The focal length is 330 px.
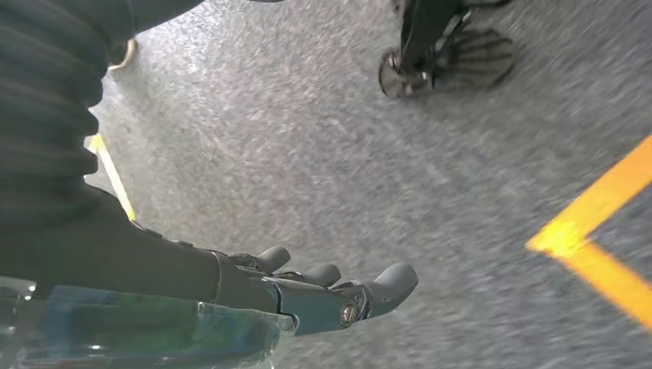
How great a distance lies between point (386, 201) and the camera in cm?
48.8

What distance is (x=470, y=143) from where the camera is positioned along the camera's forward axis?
0.430 m

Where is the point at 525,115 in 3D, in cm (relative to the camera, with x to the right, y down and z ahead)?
(24.7, -9.0, 40.3)

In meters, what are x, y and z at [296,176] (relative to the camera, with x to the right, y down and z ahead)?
(-0.048, -0.022, 0.579)

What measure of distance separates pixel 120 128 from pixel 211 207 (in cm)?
38.8

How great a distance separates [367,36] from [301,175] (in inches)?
9.88

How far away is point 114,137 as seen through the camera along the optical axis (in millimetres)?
844

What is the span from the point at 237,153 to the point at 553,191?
1.708 feet

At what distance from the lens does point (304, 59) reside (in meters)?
0.587

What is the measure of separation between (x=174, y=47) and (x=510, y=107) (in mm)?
725

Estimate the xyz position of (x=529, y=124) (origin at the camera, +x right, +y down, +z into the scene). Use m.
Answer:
(0.250, -0.078, 0.400)

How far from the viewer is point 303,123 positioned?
58.2 centimetres

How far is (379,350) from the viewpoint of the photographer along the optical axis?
470mm

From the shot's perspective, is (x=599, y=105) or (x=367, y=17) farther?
(x=367, y=17)

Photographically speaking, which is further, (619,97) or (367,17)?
(367,17)

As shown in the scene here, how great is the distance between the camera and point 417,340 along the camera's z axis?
44.5cm

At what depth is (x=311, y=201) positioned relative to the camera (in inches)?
21.95

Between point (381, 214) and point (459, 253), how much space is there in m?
0.119

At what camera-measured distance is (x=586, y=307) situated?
0.356 m

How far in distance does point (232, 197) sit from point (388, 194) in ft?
1.043
